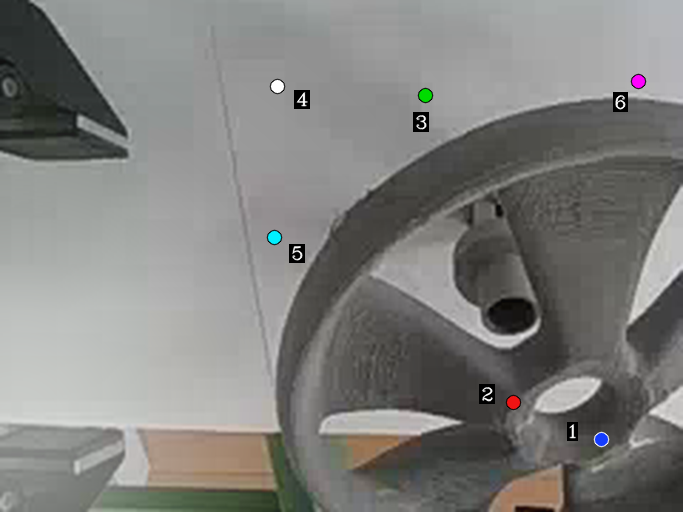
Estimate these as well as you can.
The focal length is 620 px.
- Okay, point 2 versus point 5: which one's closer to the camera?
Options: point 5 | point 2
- point 2
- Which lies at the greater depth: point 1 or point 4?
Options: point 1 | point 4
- point 4
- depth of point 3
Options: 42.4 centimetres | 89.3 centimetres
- 42.4 centimetres
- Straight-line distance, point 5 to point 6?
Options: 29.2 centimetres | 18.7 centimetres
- 29.2 centimetres
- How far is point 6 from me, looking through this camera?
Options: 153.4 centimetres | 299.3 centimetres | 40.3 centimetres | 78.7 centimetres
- 40.3 centimetres
